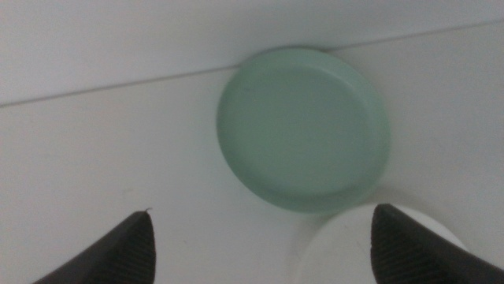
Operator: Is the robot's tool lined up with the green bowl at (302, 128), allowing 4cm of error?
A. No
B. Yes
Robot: A
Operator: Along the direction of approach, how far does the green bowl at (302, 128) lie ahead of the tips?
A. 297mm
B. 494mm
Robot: A
